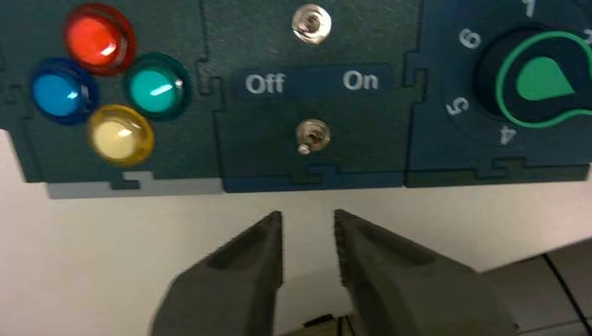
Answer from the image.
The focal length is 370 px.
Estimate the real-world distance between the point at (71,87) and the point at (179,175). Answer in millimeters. 67 mm
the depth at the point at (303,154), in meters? 0.195 m
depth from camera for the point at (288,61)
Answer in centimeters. 17.5 cm
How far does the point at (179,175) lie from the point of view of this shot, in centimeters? 19.9 cm
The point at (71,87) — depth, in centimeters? 17.0 cm
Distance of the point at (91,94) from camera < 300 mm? Yep
